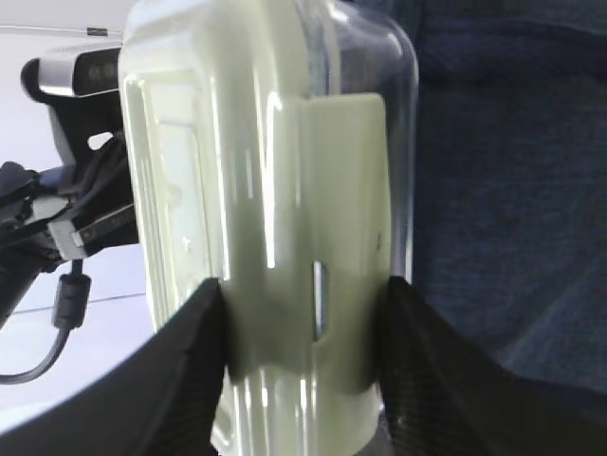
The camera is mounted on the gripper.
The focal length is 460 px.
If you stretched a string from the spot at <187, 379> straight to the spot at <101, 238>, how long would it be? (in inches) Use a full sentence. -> The distance from the spot at <187, 379> to the spot at <101, 238> is 7.0 in.
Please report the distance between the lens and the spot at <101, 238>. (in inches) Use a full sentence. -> The spot at <101, 238> has a depth from the camera of 9.2 in.
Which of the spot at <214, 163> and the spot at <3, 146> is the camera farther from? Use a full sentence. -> Comparing how far the spot at <214, 163> and the spot at <3, 146> are from the camera, the farther is the spot at <3, 146>.
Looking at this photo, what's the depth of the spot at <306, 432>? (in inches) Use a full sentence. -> The spot at <306, 432> lies at roughly 4.2 in from the camera.
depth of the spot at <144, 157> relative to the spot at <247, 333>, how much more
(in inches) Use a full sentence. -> From the viewpoint, the spot at <144, 157> is farther than the spot at <247, 333> by approximately 1.6 in.
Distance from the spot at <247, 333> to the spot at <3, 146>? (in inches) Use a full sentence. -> The actual distance between the spot at <3, 146> and the spot at <247, 333> is close to 46.8 in.
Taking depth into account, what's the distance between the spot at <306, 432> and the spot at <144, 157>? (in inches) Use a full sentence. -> The straight-line distance between the spot at <306, 432> and the spot at <144, 157> is 3.7 in.
